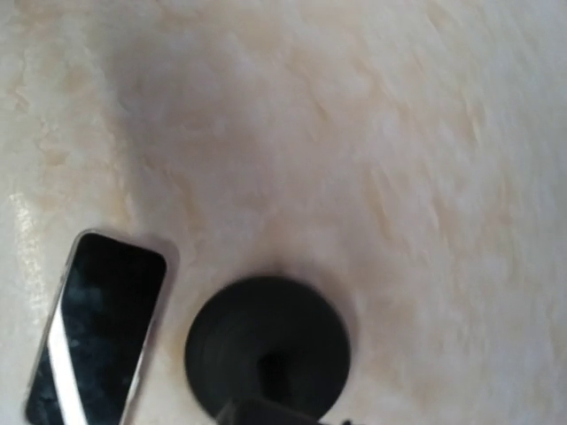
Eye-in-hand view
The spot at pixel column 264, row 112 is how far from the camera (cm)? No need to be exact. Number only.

36

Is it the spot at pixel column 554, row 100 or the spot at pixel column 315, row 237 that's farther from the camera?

spot at pixel column 554, row 100

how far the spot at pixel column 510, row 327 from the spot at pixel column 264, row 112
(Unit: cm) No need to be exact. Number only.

27

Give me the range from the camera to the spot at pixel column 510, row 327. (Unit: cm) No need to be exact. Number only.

34

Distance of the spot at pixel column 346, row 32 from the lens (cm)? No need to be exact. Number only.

39

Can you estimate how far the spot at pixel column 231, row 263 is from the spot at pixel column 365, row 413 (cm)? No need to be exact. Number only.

15

